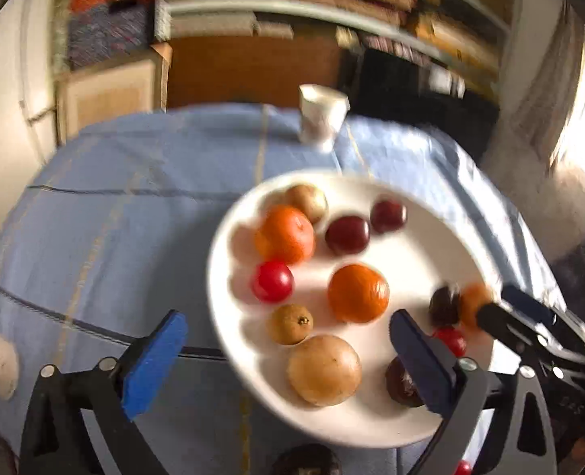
Input: For this image, determine the depth of the surface at (x=282, y=425).
a) 0.361 meters
b) 0.214 meters
c) 0.610 meters
d) 0.126 meters
Output: d
Input: Distance of the surface at (x=283, y=291) from the lens?
a) 0.577 meters
b) 0.309 meters
c) 1.077 meters
d) 0.165 meters
Output: d
Input: What depth would a depth sensor at the camera report for the surface at (x=238, y=148)?
a) 0.232 meters
b) 0.339 meters
c) 0.494 meters
Output: b
Input: In terms of distance to the camera, which is greater: the surface at (x=278, y=164) or the surface at (x=195, y=82)?
a) the surface at (x=278, y=164)
b) the surface at (x=195, y=82)
Output: b
Input: Distance of the surface at (x=340, y=274) from the lens?
a) 0.037 meters
b) 0.078 meters
c) 0.165 meters
Output: c
Input: The surface at (x=268, y=130) is how far from the camera?
a) 0.057 meters
b) 0.392 meters
c) 0.108 meters
d) 0.206 meters
Output: b
Input: What is the Euclidean distance between the surface at (x=278, y=164) and the surface at (x=340, y=274)?
a) 0.096 meters
b) 0.210 meters
c) 0.458 meters
d) 0.044 meters
Output: b
